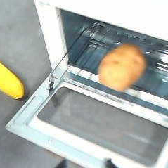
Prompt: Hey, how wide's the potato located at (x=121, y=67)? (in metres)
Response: 0.08 metres.

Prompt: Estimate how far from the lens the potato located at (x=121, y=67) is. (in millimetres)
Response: 482 millimetres.

